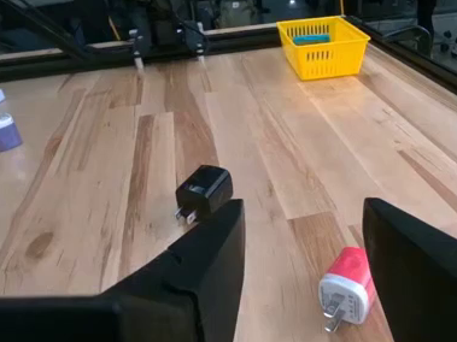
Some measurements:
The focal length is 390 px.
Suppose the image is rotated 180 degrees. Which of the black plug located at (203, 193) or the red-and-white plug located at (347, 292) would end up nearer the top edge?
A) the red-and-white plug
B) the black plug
A
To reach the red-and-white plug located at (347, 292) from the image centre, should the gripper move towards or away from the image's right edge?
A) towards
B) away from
A
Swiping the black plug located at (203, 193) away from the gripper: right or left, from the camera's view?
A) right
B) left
B
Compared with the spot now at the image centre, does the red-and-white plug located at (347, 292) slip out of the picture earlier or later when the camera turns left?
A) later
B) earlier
B
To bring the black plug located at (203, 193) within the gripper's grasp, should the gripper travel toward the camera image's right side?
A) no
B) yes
A
